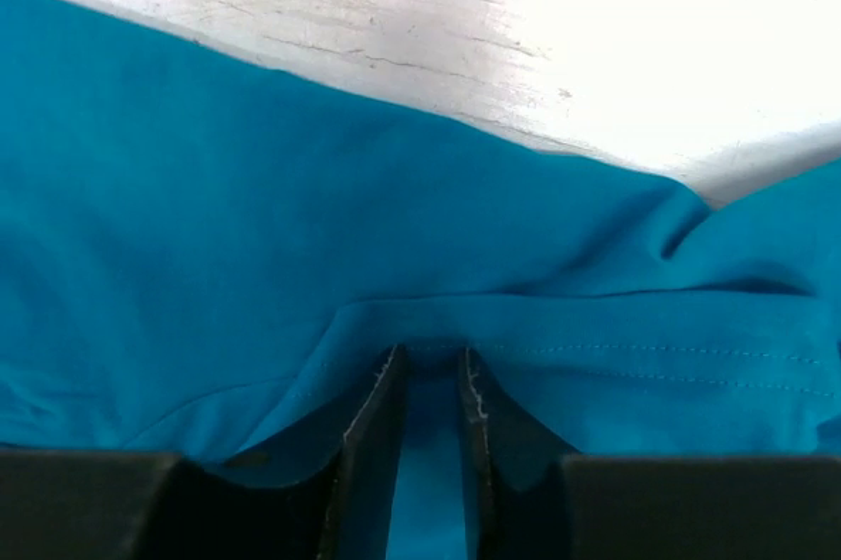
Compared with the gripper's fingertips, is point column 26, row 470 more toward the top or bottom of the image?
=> bottom
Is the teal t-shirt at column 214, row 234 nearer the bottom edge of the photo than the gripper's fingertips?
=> no
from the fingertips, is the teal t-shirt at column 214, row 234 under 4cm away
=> no
